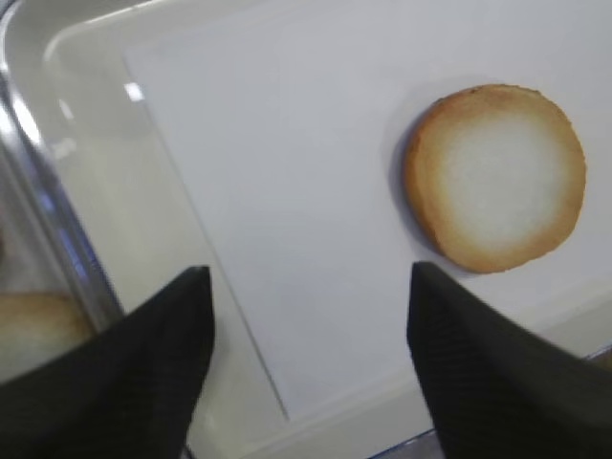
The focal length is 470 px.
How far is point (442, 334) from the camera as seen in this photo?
0.319 feet

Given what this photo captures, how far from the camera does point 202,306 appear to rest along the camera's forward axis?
0.11 m

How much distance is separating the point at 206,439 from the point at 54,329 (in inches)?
3.55

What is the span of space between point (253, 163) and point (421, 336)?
143mm

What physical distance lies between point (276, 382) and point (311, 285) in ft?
0.18

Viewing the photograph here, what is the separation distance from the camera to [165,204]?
22.7 cm

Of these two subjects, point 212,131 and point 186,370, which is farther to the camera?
point 212,131

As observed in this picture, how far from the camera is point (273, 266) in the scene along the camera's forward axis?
24.1 centimetres

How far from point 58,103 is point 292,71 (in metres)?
0.11

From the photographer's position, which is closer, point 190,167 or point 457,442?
point 457,442

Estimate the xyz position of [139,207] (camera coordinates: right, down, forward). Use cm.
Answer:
(-8.1, 0.0, 22.5)

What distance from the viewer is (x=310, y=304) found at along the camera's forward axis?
0.25 metres

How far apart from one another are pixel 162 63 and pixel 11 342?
0.443 ft

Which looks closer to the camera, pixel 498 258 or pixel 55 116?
pixel 55 116

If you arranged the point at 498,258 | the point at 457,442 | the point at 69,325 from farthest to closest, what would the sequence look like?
the point at 498,258 → the point at 69,325 → the point at 457,442

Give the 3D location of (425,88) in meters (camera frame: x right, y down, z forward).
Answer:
(0.061, -0.062, 0.244)

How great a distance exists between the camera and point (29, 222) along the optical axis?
0.21 metres

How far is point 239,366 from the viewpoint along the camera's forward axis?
24.0cm

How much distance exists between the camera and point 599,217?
271 millimetres

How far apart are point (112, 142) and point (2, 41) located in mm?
57

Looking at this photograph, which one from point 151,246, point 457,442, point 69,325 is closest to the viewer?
point 457,442

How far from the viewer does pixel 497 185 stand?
0.837 feet

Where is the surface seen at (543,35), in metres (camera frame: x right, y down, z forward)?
(0.126, -0.092, 0.252)
